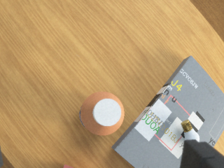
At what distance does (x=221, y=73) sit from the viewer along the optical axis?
392 mm

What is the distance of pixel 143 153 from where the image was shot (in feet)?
0.96

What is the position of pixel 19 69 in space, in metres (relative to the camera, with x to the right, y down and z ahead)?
(-0.166, -0.027, 0.307)

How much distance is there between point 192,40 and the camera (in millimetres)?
391

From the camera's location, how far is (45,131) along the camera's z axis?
29.7 cm

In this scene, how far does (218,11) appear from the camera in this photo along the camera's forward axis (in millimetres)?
1672

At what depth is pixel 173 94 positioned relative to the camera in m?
0.32

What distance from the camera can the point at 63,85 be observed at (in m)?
0.32

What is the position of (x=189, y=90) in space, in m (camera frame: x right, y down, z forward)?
(0.145, 0.010, 0.332)

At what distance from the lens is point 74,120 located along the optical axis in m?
0.31

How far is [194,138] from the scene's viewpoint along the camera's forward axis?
11.34 inches
